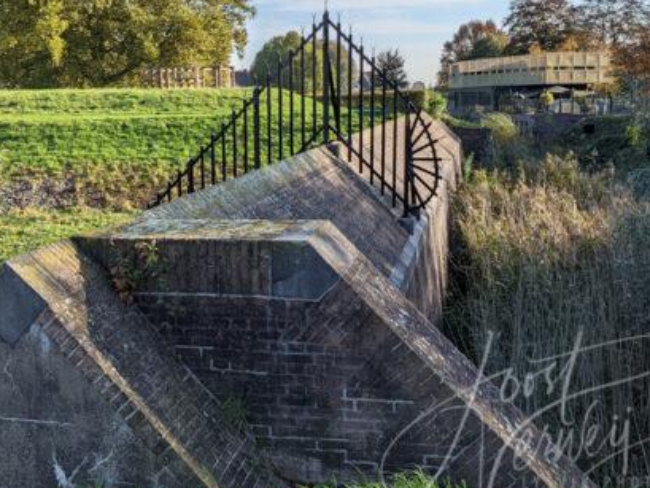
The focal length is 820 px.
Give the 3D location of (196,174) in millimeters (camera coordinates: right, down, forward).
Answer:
(-2560, -1391, 16007)

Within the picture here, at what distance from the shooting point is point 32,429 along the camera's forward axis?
4339 millimetres

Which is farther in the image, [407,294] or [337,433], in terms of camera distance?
[407,294]

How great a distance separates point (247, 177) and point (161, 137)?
11028 mm

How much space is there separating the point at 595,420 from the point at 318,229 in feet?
11.5

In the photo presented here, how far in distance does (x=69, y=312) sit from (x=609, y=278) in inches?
241

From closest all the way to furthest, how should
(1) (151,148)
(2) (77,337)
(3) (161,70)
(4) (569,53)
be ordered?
(2) (77,337) < (1) (151,148) < (3) (161,70) < (4) (569,53)

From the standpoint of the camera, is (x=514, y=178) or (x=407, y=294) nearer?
(x=407, y=294)

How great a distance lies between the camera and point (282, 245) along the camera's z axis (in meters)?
4.67

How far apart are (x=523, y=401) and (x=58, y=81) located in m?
27.6

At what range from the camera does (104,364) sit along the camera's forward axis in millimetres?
4334

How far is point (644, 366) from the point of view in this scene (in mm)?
7550

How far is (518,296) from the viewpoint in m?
8.37

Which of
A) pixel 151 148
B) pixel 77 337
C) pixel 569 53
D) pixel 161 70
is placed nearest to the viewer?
pixel 77 337

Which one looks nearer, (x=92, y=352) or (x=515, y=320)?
(x=92, y=352)

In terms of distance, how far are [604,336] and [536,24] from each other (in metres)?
55.7

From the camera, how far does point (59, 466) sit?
14.2 ft

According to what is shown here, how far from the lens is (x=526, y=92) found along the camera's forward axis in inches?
1827

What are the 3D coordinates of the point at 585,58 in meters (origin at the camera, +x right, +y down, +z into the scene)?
(13.98, -10.04, 44.44)

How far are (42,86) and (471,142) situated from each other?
16890 millimetres

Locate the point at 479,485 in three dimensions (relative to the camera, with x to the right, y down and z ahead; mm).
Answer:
(833, 1312, 4583)

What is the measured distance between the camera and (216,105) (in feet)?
68.8

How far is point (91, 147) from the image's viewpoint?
55.7 feet
